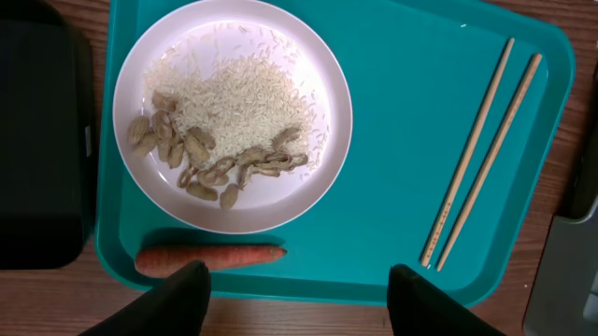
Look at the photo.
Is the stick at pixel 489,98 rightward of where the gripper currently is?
yes

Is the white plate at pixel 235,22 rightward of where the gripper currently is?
no

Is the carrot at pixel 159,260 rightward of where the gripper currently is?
no

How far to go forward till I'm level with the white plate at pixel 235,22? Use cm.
18.9 cm

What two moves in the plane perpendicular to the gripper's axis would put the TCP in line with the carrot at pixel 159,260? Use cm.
left by 11.7 cm / down by 10.9 cm

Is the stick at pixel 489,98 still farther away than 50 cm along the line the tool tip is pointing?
no

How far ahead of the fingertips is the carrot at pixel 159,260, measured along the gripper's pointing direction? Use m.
0.123 m

